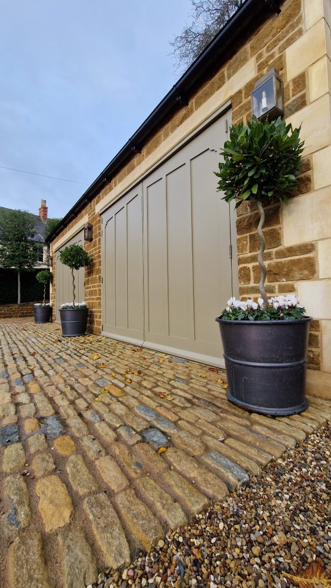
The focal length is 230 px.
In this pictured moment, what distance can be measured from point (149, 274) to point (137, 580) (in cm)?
317

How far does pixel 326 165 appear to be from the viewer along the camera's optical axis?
1.68m

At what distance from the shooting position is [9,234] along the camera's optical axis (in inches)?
511

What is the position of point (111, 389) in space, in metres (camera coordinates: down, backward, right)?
(0.82, -2.00, -0.46)

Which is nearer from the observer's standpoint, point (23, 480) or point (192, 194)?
point (23, 480)

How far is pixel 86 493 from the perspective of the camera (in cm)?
93

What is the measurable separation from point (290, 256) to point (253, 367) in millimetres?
957

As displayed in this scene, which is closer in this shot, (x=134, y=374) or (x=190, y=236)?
(x=134, y=374)

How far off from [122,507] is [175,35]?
281 inches

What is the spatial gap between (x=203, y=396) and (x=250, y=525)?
1061 millimetres

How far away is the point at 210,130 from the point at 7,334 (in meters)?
6.17

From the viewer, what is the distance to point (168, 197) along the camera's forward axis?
3.25 m

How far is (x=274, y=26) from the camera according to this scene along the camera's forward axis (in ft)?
6.65

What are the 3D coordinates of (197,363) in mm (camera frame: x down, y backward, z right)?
(813, -2727, 377)

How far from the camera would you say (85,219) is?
5.89 metres

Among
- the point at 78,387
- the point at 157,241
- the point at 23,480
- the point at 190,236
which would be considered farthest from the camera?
the point at 157,241

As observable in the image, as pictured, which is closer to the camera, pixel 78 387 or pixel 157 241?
pixel 78 387

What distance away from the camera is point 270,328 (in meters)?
1.47

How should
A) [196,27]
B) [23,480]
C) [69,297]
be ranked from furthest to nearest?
[69,297], [196,27], [23,480]

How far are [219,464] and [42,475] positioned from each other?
79 cm

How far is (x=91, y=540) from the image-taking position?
0.75 m

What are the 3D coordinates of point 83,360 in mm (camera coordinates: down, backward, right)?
(844, -2957, -1041)

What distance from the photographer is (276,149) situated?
5.15 feet
